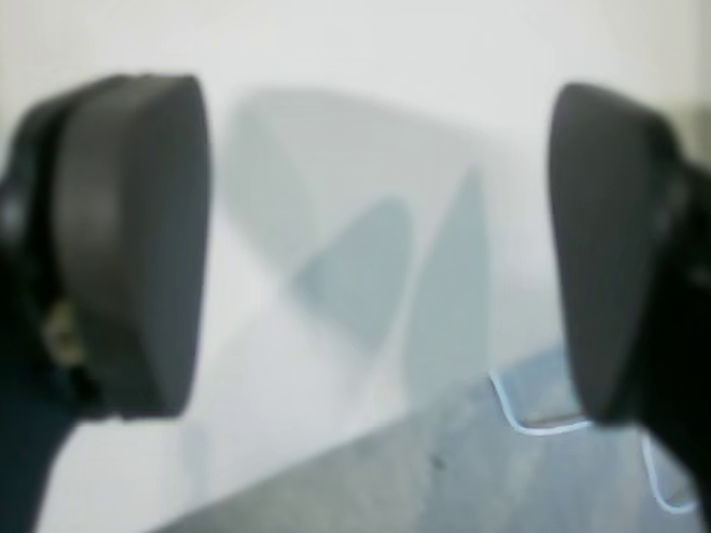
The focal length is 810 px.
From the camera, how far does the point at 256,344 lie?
0.143 metres

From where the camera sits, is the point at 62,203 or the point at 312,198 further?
the point at 312,198

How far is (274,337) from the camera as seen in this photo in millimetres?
143

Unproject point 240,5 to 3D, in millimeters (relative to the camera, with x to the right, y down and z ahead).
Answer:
(-17, -40, 120)

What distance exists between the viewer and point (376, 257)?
0.143 m

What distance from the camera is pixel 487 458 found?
1199mm

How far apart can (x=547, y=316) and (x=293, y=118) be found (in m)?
0.064

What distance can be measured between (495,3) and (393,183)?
34 millimetres

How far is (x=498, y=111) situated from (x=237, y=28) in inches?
1.84

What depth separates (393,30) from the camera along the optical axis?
12.8 cm

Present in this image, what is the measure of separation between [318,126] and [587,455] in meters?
1.219

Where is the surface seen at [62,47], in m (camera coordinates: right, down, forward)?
(-0.042, -0.032, 0.116)

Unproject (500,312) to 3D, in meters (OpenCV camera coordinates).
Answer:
(0.028, 0.008, 0.154)

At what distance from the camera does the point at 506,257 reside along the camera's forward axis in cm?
15.0

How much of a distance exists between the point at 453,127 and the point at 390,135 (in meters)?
0.011

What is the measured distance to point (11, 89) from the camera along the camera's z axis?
0.117 metres

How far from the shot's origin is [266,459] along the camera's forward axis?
0.152m

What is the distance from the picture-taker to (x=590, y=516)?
51.20 inches

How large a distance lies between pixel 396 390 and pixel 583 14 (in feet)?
0.249
